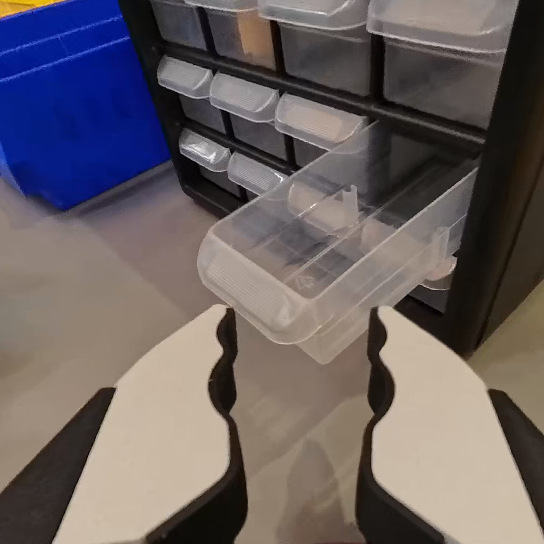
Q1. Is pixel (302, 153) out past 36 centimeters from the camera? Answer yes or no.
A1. no

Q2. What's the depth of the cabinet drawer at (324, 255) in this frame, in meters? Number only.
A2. 0.174

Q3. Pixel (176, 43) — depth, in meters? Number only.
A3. 0.288

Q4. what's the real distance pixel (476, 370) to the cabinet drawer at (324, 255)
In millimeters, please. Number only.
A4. 107

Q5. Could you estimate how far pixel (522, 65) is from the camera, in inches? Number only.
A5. 4.7

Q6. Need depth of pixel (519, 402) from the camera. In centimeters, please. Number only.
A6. 18.4

